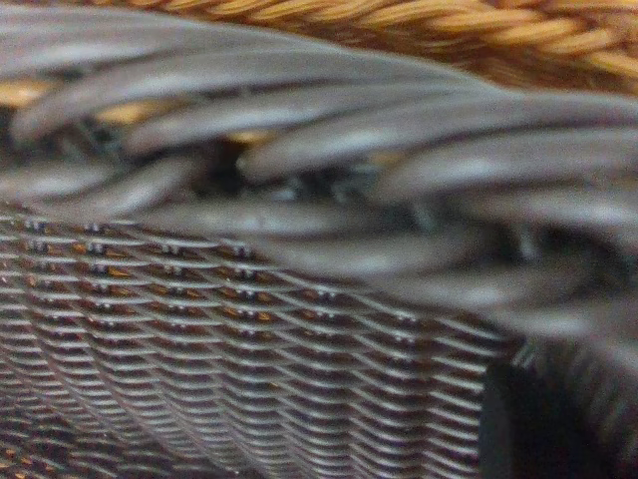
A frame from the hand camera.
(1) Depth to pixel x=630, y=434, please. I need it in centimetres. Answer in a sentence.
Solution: Pixel x=630, y=434 sits about 10.8 centimetres away.
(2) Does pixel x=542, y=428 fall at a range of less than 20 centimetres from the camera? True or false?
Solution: True
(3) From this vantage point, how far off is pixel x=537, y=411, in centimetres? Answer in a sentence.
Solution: It's roughly 10.3 centimetres from the lens.
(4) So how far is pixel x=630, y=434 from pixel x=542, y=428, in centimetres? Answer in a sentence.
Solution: I'd say 2.2 centimetres.
